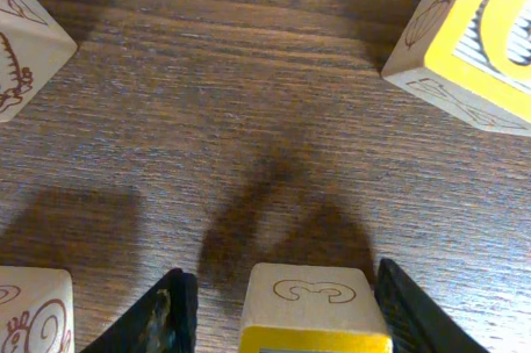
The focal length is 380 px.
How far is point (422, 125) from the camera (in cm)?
9.6
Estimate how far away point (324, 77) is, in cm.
9.6
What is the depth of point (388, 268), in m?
0.091
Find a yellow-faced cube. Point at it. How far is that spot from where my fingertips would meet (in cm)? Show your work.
Where the fingertips would meet: pixel (267, 288), depth ~ 9.5 cm
Yellow-faced cube: pixel (314, 308), depth ~ 7.9 cm
Forward = object depth - fingertip depth = 7.9 - 9.5 = -1.6 cm
Right of the fingertips ~ 1.0 cm
Down from the fingertips ~ -0.2 cm
Straight-line distance = sqrt(forward**2 + right**2 + down**2) = sqrt((-1.6)**2 + 1.0**2 + (-0.2)**2) = 1.9 cm
